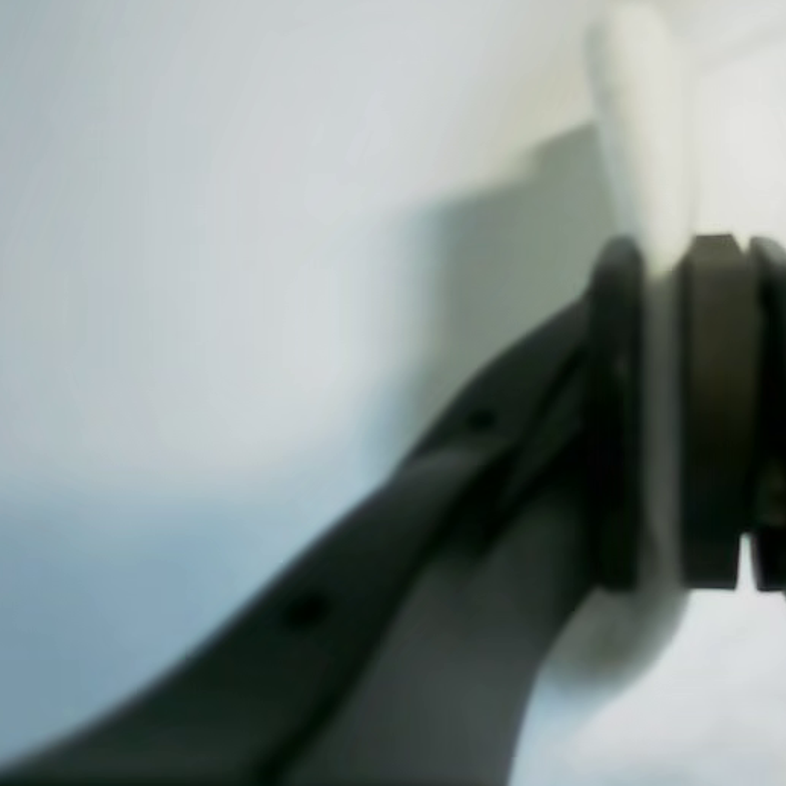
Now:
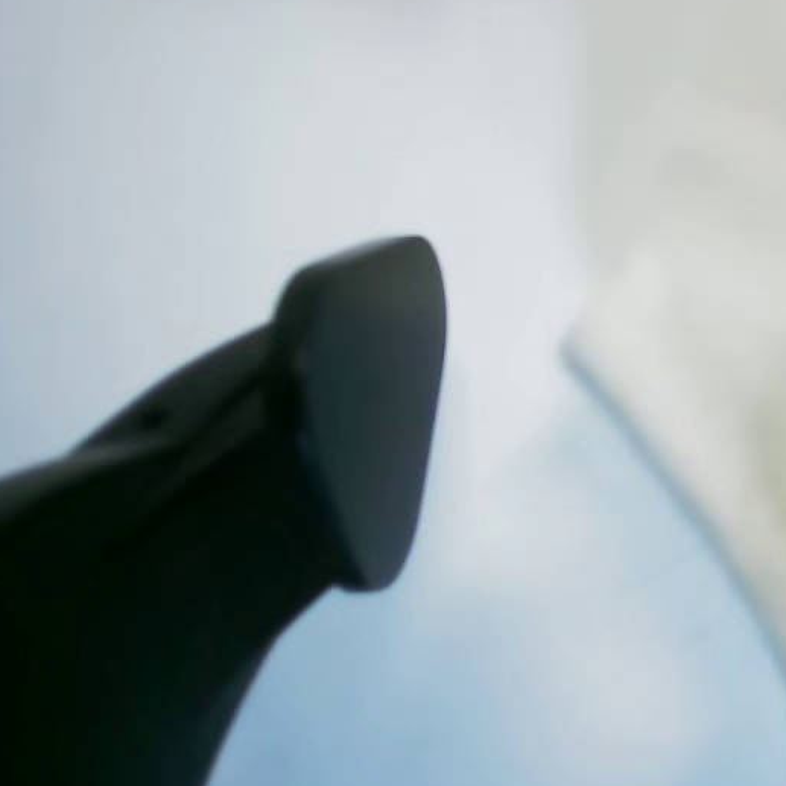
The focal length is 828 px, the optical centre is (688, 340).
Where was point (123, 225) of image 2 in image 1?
[442, 187]
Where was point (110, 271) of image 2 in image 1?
[404, 224]
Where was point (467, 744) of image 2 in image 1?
[564, 784]
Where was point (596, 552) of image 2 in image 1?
[784, 643]
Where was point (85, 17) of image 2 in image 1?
out of view
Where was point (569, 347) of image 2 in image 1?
out of view
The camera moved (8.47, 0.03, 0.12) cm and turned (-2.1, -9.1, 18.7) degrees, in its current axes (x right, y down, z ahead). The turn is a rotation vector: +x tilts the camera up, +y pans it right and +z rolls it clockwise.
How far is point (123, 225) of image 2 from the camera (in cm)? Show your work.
Same point in image 1: (442, 187)
Lens distortion: small
With the camera's turn undone = (442, 187) rotated by (2.1, 9.1, -18.7) degrees = (537, 226)
Shift in x = 537 − 123 = 414 px
Pixels from centre = 537 − 688 = -151 px
Depth = (focal length × move right − pixels from centre × move ahead) ÷ shift = (828 × 8.47 − (-151) × 0.12) ÷ 414 = (7013.16 − (-18.12)) ÷ 414 = 7031.28 ÷ 414 = 17.0 cm
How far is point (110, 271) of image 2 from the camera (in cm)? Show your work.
Same point in image 1: (404, 224)
Lens distortion: small
With the camera's turn undone = (404, 224) rotated by (2.1, 9.1, -18.7) degrees = (516, 272)
Shift in x = 516 − 110 = 406 px
Pixels from centre = 516 − 688 = -172 px
Depth = (focal length × move right − pixels from centre × move ahead) ÷ shift = (828 × 8.47 − (-172) × 0.12) ÷ 406 = (7013.16 − (-20.64)) ÷ 406 = 7033.8 ÷ 406 = 17.3 cm
